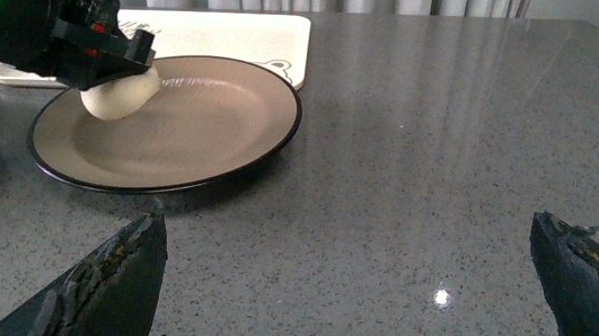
Of the two, the bun and the grey speckled table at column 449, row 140, the farther is the grey speckled table.
Going straight from the bun at column 119, row 96 to the grey speckled table covers 31 centimeters.
The longest visible dimension of the bun is 6 centimeters.
